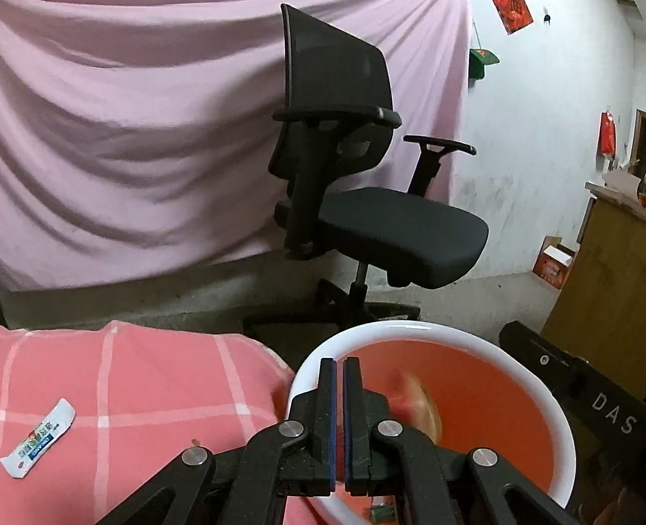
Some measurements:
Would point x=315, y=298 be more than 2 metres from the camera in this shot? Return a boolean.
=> False
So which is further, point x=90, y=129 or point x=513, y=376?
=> Point x=90, y=129
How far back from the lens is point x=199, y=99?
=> ~0.714 metres
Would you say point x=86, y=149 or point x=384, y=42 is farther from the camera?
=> Point x=384, y=42
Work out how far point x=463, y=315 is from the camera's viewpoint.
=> ~1.267 metres
